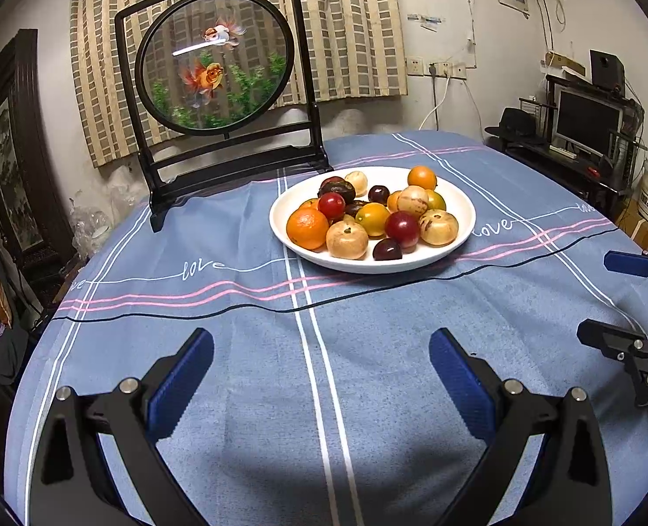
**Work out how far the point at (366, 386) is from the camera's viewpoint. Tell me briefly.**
The depth of the point at (366, 386) is 18 centimetres.

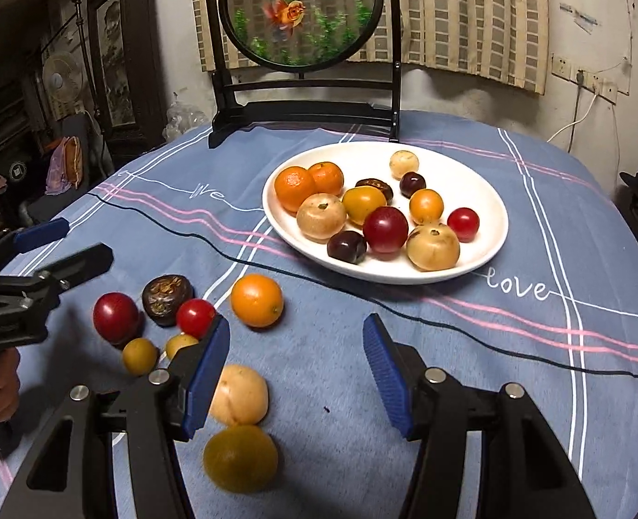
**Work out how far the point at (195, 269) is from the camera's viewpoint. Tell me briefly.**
The depth of the point at (195, 269) is 25 centimetres.

